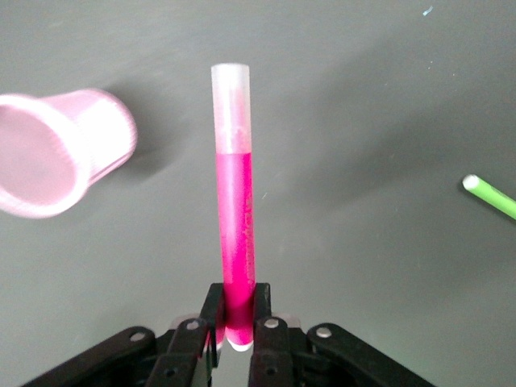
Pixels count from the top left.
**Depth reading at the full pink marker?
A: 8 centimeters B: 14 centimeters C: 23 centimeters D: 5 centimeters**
B

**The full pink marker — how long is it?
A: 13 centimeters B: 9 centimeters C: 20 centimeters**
A

